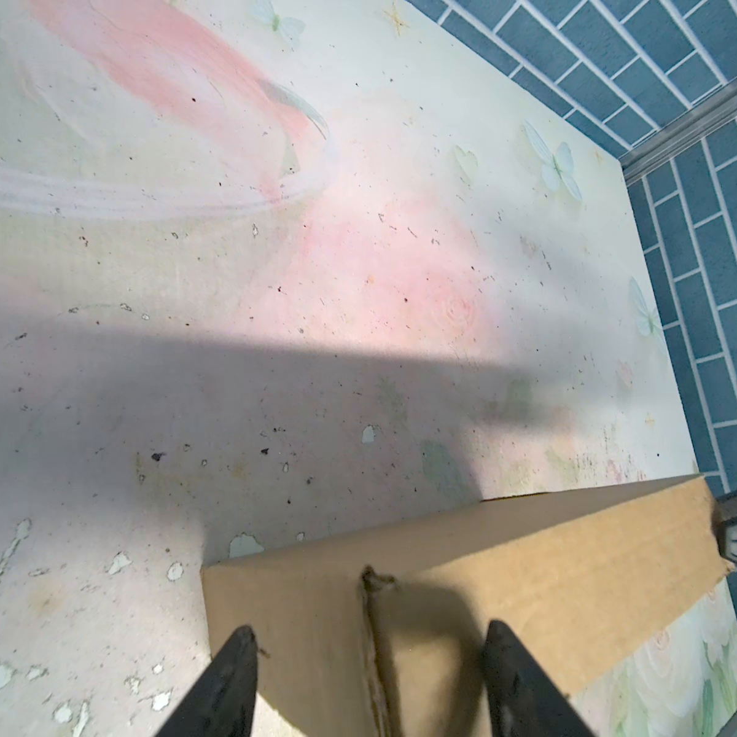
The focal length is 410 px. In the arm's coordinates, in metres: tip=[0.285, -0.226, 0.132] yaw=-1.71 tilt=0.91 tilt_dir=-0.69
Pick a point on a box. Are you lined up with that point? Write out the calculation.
Box: pixel (588, 566)
Spot straight below the gripper: (361, 643)
Error right in the picture ≈ 0.073 m
Error up in the picture ≈ 0.012 m
Picture right, in the arm's axes = (cos(yaw), sin(yaw)) = (cos(-1.71), sin(-1.71)) = (-0.139, -0.990)
Picture up, in the arm's axes = (-sin(yaw), cos(yaw)) = (0.990, -0.139)
Move = error right × picture right + error up × picture up = 0.073 × (-0.139, -0.990) + 0.012 × (0.990, -0.139) = (0.002, -0.074) m
New position = tip + move = (0.285, -0.226) + (0.002, -0.074) = (0.287, -0.300) m
Length of the move = √(0.002² + (-0.074)²) = 0.074 m
Lined up (within 0.02 m)? 0.074 ≥ 0.02, so no
